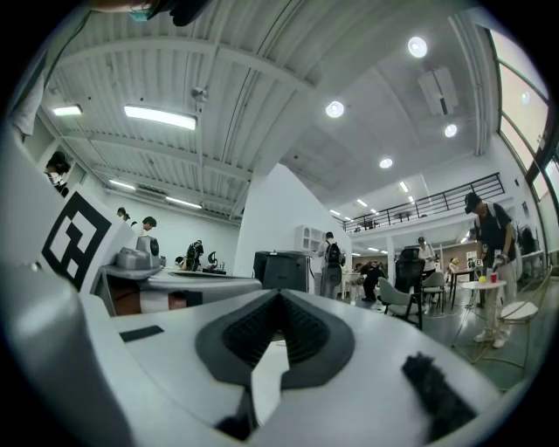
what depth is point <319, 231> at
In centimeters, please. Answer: About 349.7 cm from the camera.
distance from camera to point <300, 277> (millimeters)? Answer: I'd estimate 1594 mm.
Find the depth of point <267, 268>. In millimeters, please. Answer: The camera is 1792 mm from point <267, 268>.
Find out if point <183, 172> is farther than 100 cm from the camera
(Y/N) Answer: Y
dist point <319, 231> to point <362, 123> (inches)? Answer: Roughly 174.9 in in a straight line.
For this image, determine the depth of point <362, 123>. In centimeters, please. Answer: Roughly 372.9 cm.
